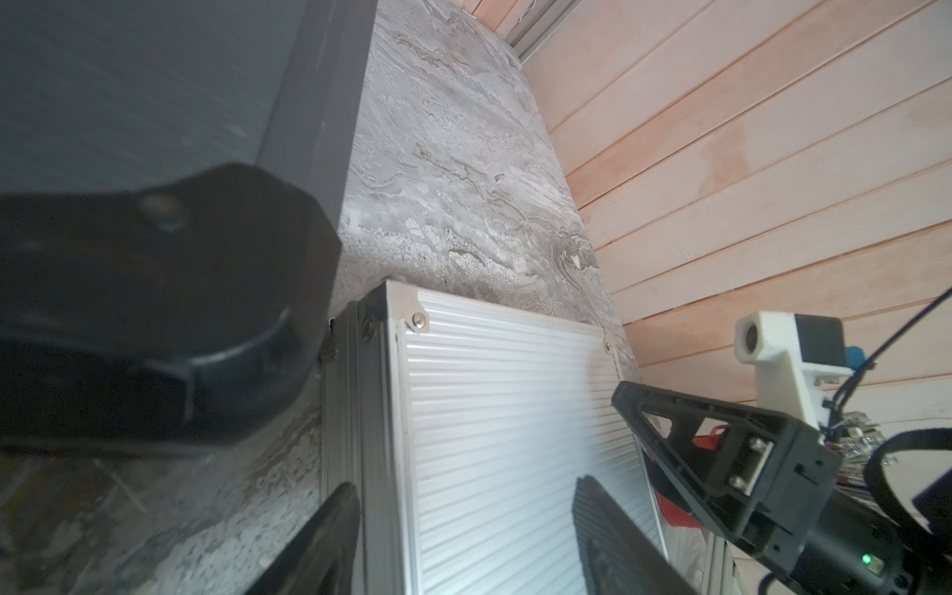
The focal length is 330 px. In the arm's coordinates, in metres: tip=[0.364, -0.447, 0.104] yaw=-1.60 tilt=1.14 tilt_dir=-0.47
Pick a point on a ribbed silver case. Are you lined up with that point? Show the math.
Ribbed silver case: at (471, 418)
Going straight down, the gripper lands at: (417, 494)
Error right in the image ~ 0.025 m
Error up in the image ~ 0.026 m
Image right, in the arm's axes = (cos(yaw), sin(yaw)) = (cos(-1.60), sin(-1.60)) = (-0.029, -1.000)
Image up, in the arm's axes = (-sin(yaw), cos(yaw)) = (1.000, -0.029)
Move = error right * image right + error up * image up = 0.025 * (-0.029, -1.000) + 0.026 * (1.000, -0.029) = (0.025, -0.026) m
Target = tip + move = (0.364, -0.447) + (0.025, -0.026) = (0.389, -0.473) m
Length of the move = sqrt(0.025**2 + (-0.026)**2) = 0.036 m
Lined up (within 0.02 m)? 0.036 >= 0.02, so no
